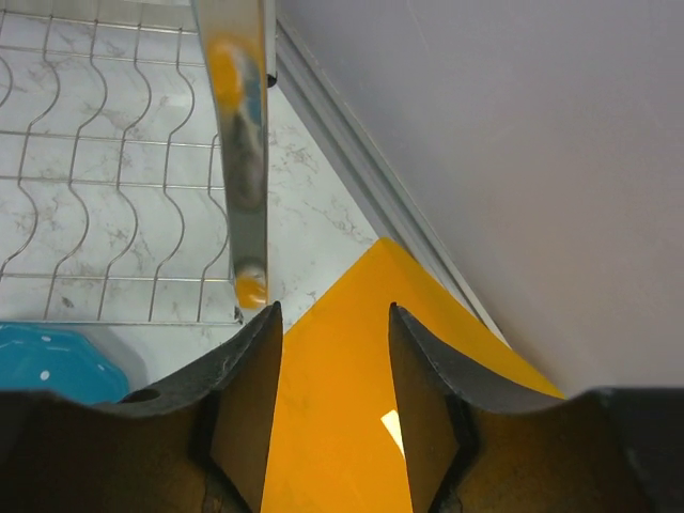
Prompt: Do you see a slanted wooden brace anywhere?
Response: No

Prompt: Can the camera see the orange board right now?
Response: Yes

